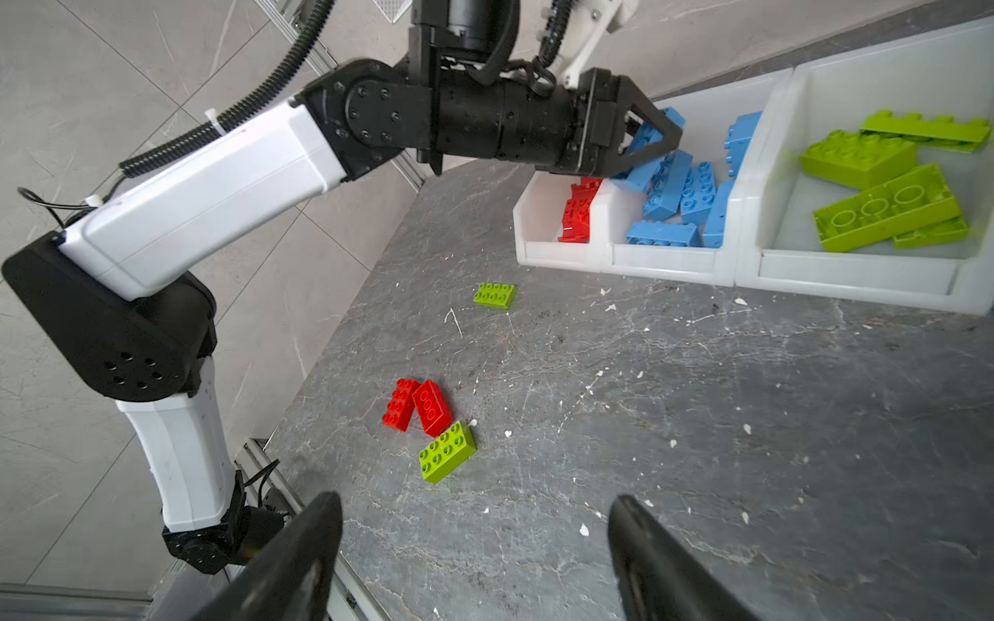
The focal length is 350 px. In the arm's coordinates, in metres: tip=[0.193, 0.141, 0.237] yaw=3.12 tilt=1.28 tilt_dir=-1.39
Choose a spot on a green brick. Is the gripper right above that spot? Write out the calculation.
Green brick: at (447, 452)
Going straight down, the gripper lands at: (662, 593)
Error right in the picture ≈ -0.177 m
Error up in the picture ≈ 0.125 m
Picture right, in the arm's axes = (cos(yaw), sin(yaw)) = (cos(3.12), sin(3.12)) = (-1.000, 0.022)
Picture up, in the arm's axes = (-sin(yaw), cos(yaw)) = (-0.022, -1.000)
Move = error right * picture right + error up * picture up = -0.177 * (-1.000, 0.022) + 0.125 * (-0.022, -1.000) = (0.174, -0.129) m
Target = tip + move = (0.193, 0.141) + (0.174, -0.129) = (0.367, 0.012) m
Distance to move = sqrt(0.174^2 + (-0.129)^2) = 0.217 m
Lined up (within 0.02 m)? 0.217 >= 0.02, so no
